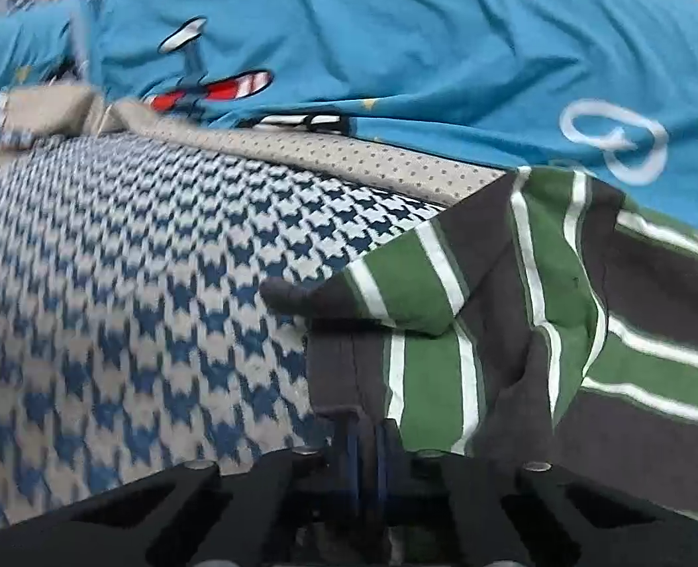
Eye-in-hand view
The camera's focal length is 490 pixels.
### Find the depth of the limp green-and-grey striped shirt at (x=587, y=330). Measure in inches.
About 7.3 inches from the camera.

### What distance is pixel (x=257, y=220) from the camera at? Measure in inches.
It's about 11.5 inches away.

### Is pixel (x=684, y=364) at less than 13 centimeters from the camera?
No

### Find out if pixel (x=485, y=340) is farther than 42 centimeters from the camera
No

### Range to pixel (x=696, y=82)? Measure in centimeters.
23.4 centimeters from the camera.

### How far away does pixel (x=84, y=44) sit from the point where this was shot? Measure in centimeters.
I'd estimate 48.2 centimeters.

